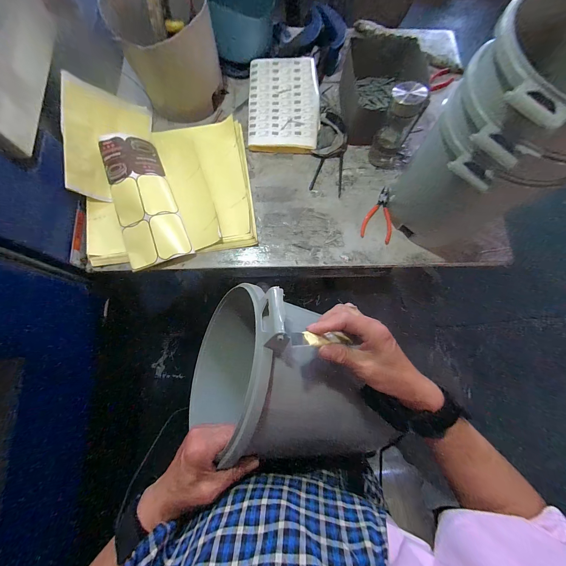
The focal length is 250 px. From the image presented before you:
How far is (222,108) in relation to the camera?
71.5 cm

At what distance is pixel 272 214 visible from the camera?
2.108 ft

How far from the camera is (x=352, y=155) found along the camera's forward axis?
697 mm

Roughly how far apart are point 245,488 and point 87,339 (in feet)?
1.645

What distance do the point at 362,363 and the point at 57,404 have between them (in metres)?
0.613

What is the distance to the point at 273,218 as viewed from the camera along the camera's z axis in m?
0.639

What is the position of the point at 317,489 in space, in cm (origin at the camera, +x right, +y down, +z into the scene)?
(3.9, 22.8, 27.9)

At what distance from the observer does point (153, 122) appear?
0.716 metres

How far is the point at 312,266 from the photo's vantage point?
61.0cm

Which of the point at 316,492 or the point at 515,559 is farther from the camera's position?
the point at 316,492

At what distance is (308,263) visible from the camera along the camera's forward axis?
0.610 m

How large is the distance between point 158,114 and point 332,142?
1.632 ft

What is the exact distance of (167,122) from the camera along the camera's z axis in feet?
2.402

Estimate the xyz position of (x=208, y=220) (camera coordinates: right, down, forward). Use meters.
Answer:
(-0.181, -0.151, 0.617)

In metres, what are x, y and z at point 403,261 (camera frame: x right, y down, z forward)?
(0.293, -0.053, 0.615)

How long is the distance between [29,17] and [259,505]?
88.1 cm

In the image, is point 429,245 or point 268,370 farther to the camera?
point 429,245

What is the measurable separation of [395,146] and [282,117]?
304mm

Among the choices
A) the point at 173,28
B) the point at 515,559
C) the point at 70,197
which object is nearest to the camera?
the point at 515,559

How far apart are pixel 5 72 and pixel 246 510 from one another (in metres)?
0.740

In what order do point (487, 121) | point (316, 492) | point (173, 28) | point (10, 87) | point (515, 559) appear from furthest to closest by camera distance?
point (173, 28) → point (10, 87) → point (487, 121) → point (316, 492) → point (515, 559)

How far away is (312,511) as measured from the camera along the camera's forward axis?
0.247 metres
